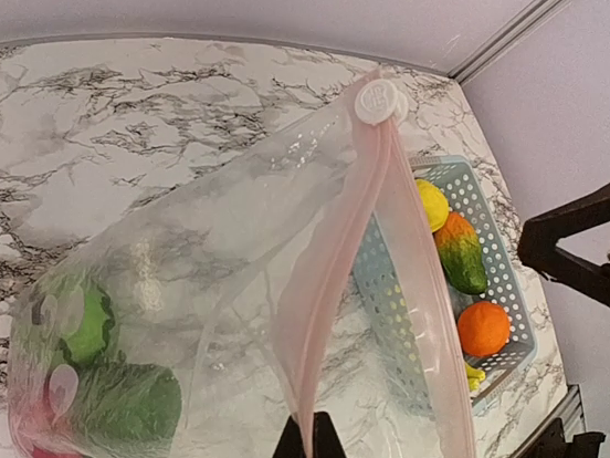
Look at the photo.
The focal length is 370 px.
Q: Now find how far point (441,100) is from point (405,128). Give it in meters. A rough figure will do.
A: Approx. 0.17 m
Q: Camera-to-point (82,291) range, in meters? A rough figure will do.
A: Approx. 0.27 m
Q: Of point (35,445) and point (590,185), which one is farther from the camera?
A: Point (590,185)
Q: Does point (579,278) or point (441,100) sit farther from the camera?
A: Point (441,100)
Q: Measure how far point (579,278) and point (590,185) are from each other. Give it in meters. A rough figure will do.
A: Approx. 0.62 m
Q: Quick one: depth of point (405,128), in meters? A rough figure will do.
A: Approx. 0.58 m
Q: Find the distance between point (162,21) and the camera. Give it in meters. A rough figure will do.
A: Approx. 0.44 m
